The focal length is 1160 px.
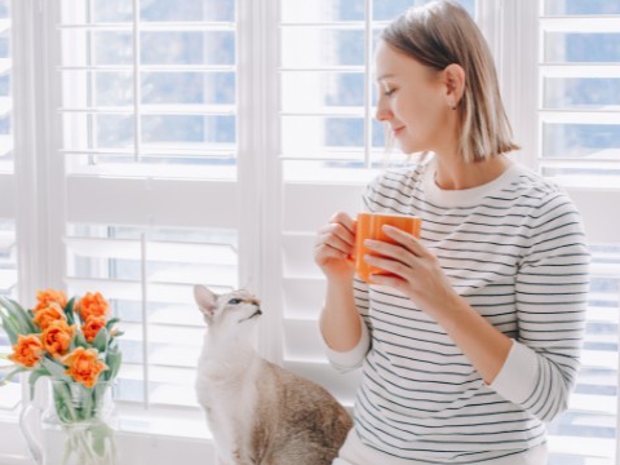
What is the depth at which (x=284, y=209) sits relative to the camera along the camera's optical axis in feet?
6.85

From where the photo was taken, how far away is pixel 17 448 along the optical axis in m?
2.31

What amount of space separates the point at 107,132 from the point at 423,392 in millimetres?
856

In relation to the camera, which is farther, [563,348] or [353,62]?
[353,62]

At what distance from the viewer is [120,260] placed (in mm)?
2276

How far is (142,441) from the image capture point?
2195 mm

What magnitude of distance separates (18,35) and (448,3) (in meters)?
0.89

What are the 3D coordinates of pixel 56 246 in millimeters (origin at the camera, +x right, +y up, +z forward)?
(-490, -26, 2237)

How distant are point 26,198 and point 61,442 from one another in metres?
0.48

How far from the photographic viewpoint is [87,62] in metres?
2.27

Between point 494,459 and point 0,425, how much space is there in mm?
1077

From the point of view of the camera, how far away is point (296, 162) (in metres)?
2.10

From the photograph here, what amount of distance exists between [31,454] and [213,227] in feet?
1.75

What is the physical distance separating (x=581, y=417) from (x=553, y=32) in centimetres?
65

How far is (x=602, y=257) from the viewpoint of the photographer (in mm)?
1928

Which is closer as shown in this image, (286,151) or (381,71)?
(381,71)

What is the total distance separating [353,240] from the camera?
5.88 feet

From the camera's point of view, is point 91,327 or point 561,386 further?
point 91,327

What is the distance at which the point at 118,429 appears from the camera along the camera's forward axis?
2.12 metres

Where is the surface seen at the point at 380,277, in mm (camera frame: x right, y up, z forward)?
(100, -63, 1637)

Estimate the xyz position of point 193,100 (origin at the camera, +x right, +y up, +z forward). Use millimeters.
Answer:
(-215, 243, 2137)
